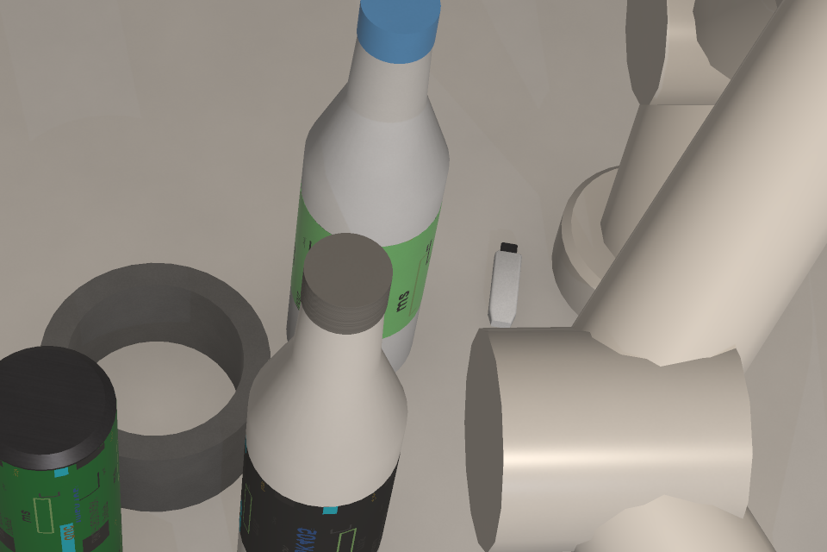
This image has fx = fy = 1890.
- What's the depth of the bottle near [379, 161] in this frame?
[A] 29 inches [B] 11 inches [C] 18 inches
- [A]
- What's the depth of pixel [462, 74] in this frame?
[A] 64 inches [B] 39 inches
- [B]
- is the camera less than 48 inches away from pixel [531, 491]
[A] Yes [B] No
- [A]
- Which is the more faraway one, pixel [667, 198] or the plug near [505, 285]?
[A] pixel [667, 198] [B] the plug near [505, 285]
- [B]
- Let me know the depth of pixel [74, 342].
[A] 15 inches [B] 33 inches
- [B]
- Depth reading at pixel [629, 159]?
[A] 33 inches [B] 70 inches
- [A]
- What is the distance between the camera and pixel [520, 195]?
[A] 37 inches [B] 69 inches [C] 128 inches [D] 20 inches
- [A]
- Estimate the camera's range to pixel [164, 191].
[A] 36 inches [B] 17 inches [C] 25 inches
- [A]
